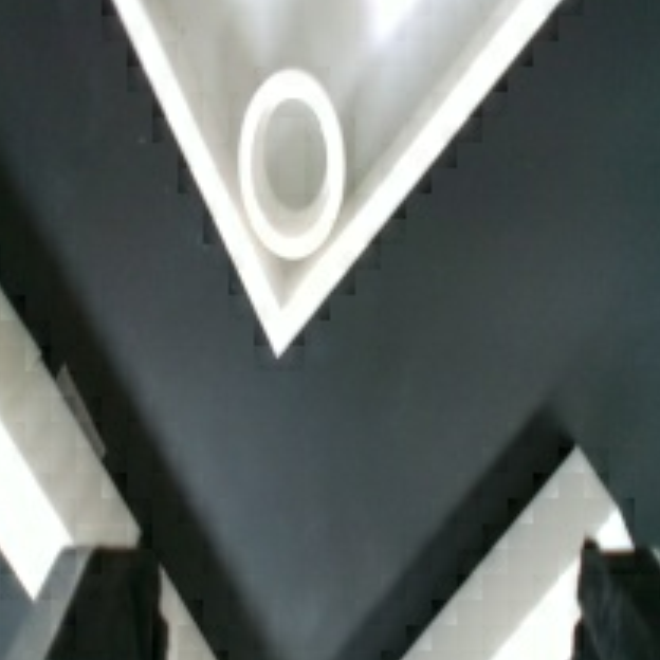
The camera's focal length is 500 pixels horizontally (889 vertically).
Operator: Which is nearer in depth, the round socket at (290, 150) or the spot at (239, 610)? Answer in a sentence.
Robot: From the camera's viewpoint, the closer of the round socket at (290, 150) and the spot at (239, 610) is the round socket at (290, 150).
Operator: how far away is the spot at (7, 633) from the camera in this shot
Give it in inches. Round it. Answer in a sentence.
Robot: The distance from the camera to the spot at (7, 633) is 8 in.
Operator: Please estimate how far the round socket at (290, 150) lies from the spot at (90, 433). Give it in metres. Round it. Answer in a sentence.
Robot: The vector from the round socket at (290, 150) to the spot at (90, 433) has a length of 0.10 m.
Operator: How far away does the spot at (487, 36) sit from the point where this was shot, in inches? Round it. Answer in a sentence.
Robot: From the viewpoint of this photo, the spot at (487, 36) is 6 in away.
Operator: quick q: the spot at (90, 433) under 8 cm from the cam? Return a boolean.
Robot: False
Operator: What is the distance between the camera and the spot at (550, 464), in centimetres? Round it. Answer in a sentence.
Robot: The camera sees the spot at (550, 464) at a depth of 20 cm.
